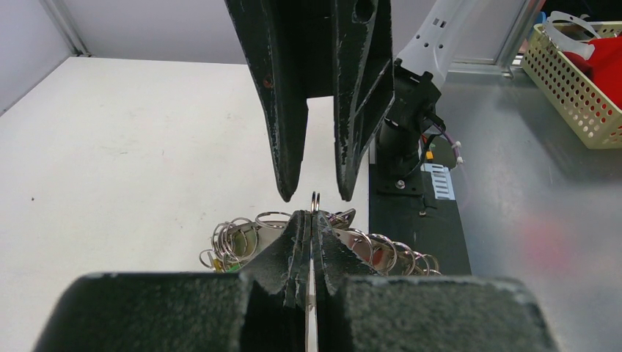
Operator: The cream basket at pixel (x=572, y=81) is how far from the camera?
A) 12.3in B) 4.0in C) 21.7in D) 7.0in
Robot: C) 21.7in
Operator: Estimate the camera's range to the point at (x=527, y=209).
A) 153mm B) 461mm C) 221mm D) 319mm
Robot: B) 461mm
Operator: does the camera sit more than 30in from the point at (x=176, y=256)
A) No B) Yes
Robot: A) No
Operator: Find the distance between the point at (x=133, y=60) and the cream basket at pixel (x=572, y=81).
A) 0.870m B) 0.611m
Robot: A) 0.870m
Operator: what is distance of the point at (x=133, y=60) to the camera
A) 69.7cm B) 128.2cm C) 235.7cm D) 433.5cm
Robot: A) 69.7cm
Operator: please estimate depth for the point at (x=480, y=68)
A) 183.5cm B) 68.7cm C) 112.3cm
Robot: B) 68.7cm
